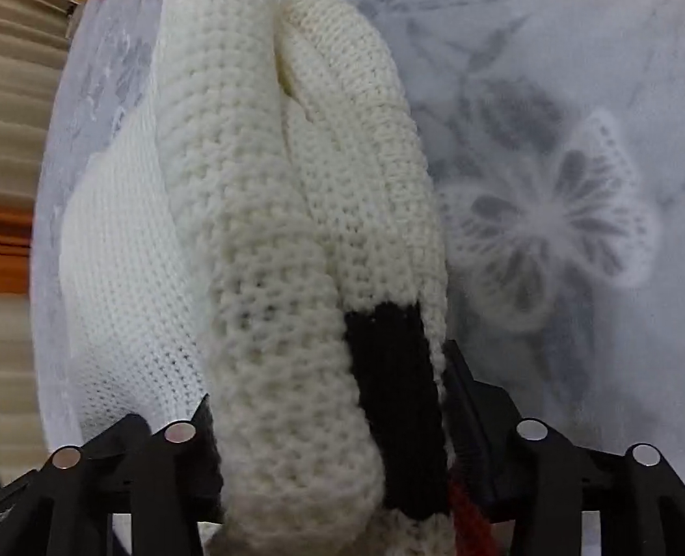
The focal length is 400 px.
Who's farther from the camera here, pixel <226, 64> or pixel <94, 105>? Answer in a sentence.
The farther one is pixel <94, 105>.
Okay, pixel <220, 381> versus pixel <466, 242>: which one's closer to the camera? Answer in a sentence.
Pixel <220, 381> is closer.
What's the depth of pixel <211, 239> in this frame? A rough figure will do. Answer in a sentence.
Pixel <211, 239> sits about 77 mm away.
